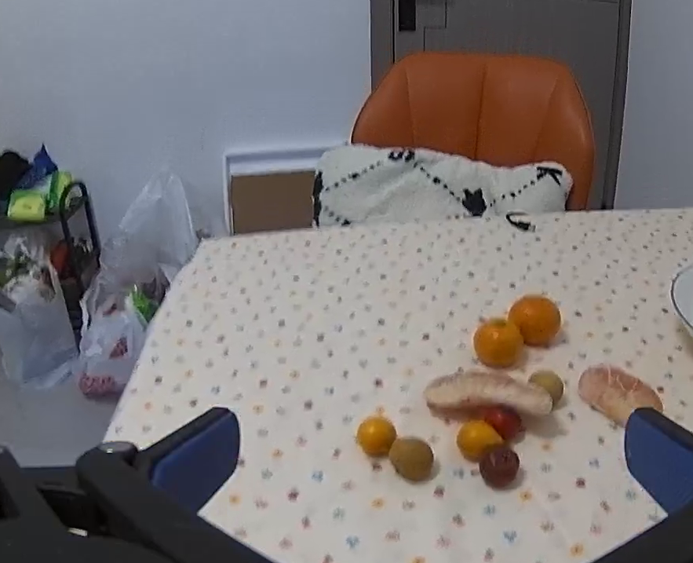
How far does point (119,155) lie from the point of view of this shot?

188.8 cm, roughly.

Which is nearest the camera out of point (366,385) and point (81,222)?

The closer one is point (366,385).

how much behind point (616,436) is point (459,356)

About 10.4 cm further away.

